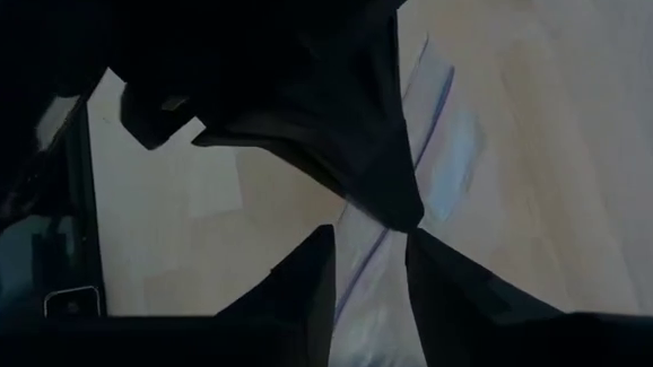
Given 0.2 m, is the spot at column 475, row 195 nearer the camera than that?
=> No
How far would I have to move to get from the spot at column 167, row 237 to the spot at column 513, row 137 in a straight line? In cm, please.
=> 27.3 cm
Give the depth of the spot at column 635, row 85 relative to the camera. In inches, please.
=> 10.5 in
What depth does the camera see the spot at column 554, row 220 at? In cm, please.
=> 25.9 cm
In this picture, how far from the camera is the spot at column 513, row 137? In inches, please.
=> 10.6 in
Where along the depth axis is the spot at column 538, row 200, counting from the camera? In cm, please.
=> 26.2 cm
